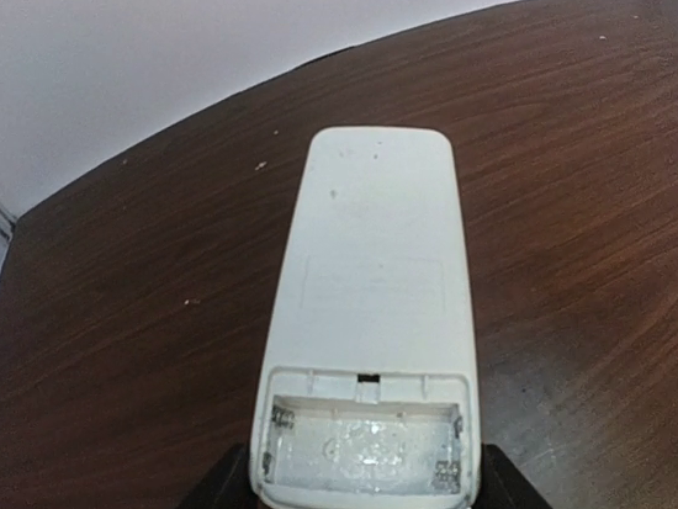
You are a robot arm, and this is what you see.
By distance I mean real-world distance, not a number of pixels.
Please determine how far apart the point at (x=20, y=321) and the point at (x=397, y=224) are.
approx. 39.9 cm
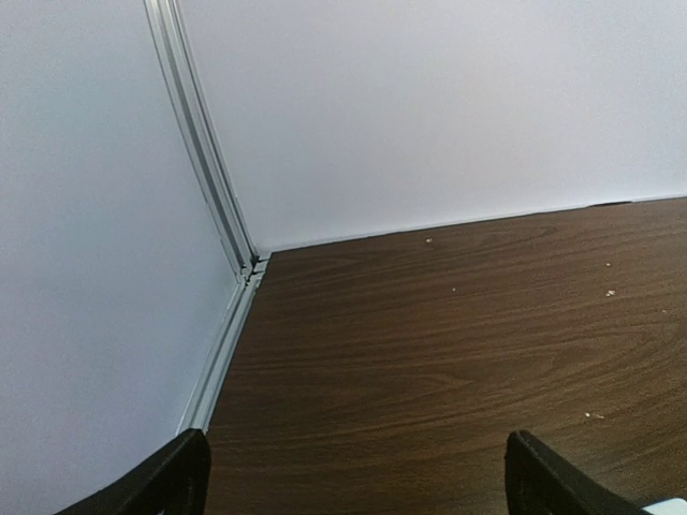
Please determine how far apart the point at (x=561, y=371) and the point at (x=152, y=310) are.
approx. 34.8 cm
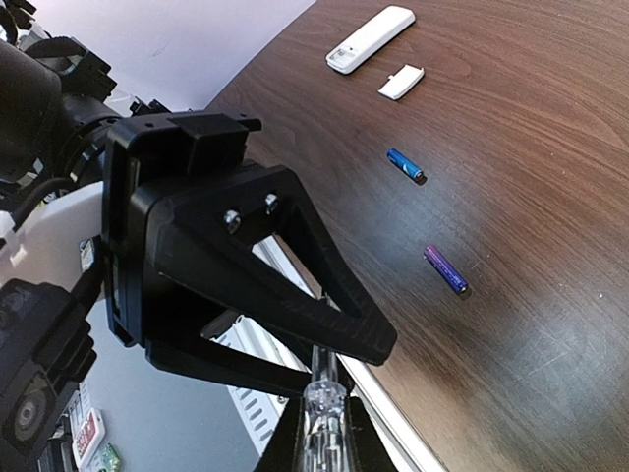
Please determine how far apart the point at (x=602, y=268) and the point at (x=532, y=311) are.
approx. 6.0 cm
